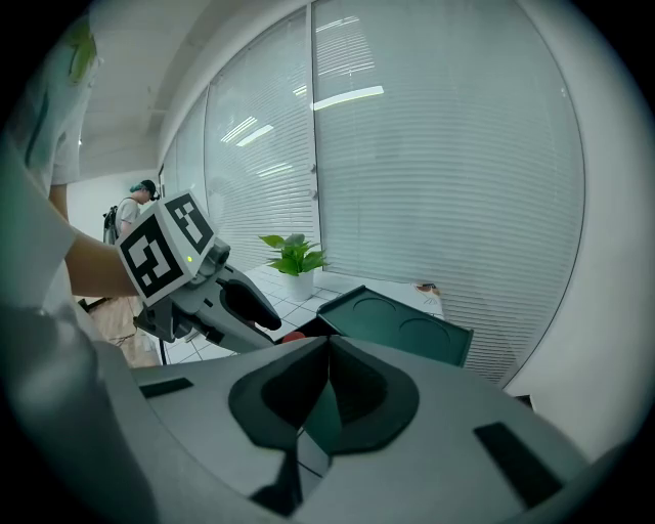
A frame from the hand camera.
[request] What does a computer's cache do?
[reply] It keeps recently or often used data close at hand so it can be reached faster.
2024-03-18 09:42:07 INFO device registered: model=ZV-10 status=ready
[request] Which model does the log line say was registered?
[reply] ZV-10
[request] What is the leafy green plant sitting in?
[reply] The plant is sitting in a white pot.
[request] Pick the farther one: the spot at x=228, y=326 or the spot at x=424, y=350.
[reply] the spot at x=424, y=350
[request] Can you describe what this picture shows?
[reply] A wide-angle view from a gripper shows a second gripper with black-and-white square markers, a green tray and a potted plant on a white tiled surface, with blinds behind and a person in the background.
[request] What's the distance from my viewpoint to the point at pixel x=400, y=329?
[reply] 23.8 cm
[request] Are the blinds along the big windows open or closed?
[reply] Lowered and mostly closed
